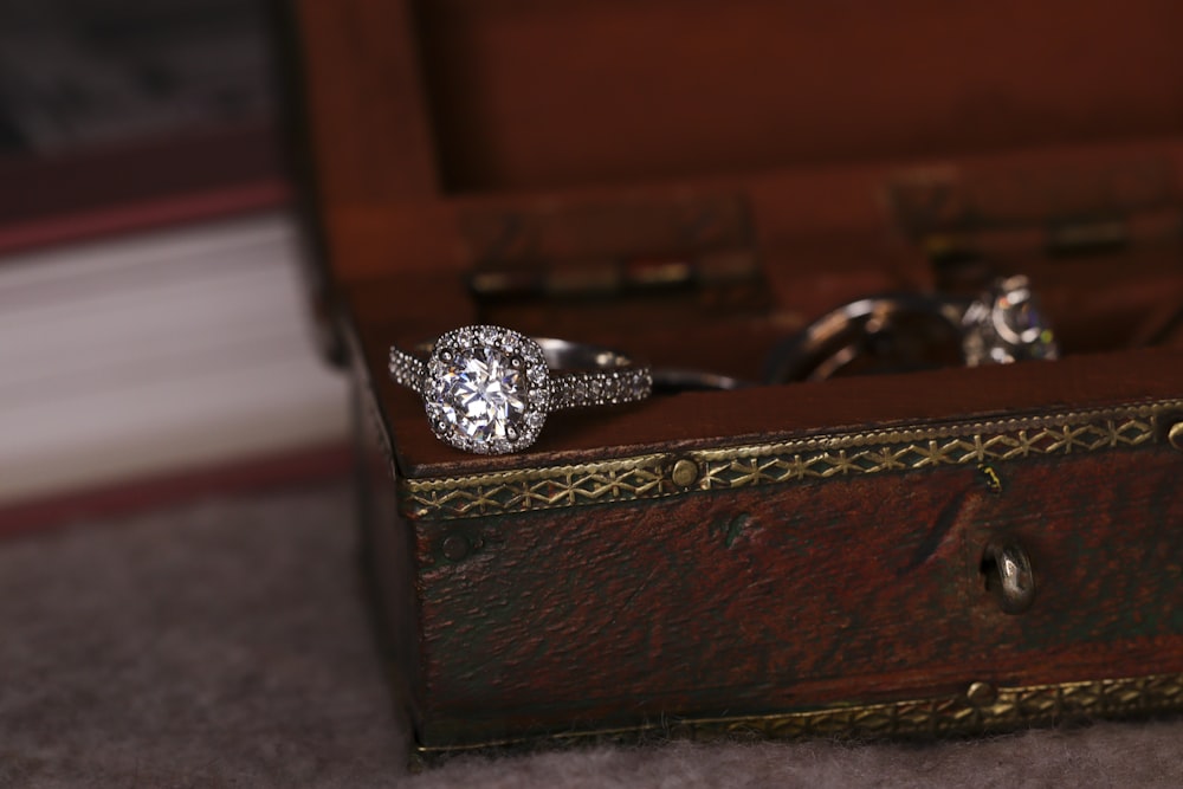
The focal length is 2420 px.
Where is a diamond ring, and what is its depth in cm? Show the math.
Location: (918, 334)
Opposite edges: (769, 355), (1046, 319)
Size in pixels = √((1046 - 769)² + (355 - 319)²) = 279 px
True size ≈ 2.6 cm
Depth = focal length · true size / size in pixels = 2420 · 2.6 / 279 = 22.6 cm
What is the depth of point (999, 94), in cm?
26.9
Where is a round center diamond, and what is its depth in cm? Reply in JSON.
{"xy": [484, 395], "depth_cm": 18.1}
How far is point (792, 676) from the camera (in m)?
0.19
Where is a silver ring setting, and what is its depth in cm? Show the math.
Location: (511, 385)
Opposite edges: (398, 382), (651, 377)
Size in pixels = √((651 - 398)² + (382 - 377)²) = 253 px
True size ≈ 1.9 cm
Depth = focal length · true size / size in pixels = 2420 · 1.9 / 253 = 18.2 cm
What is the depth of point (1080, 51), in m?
0.27
